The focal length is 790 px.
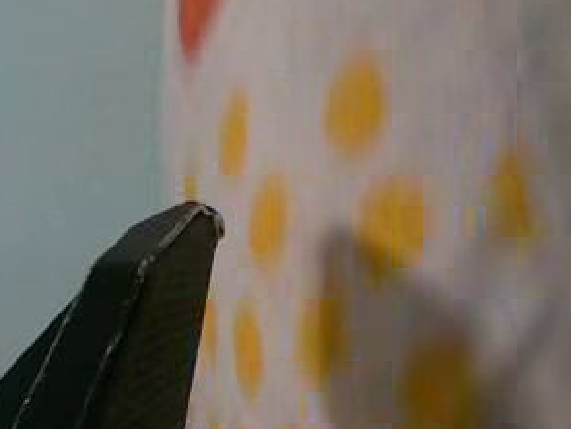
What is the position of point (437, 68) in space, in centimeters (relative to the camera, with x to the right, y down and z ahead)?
(2.2, -2.1, 11.2)

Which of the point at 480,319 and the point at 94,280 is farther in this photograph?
the point at 480,319

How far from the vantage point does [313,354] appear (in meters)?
0.140

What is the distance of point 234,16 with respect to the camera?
0.151 metres

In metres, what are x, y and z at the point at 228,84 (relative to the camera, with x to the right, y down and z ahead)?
(-0.011, -0.025, 0.152)

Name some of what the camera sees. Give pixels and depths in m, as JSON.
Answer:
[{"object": "pillow", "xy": [432, 165], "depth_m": 0.116}]

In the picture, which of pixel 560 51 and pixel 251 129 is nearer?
pixel 560 51

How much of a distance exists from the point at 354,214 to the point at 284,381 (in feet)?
0.125

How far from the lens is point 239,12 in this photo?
5.87 inches

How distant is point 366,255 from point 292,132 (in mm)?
28

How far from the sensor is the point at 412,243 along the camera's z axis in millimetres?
120

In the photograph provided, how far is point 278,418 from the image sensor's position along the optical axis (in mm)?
153

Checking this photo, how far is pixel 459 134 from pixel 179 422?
2.00 inches

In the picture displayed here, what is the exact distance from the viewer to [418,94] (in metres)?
0.116

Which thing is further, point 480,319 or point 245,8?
point 245,8

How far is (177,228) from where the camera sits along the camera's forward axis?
0.101 meters

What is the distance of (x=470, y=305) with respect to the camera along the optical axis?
11.3 cm

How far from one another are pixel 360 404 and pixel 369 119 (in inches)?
1.81
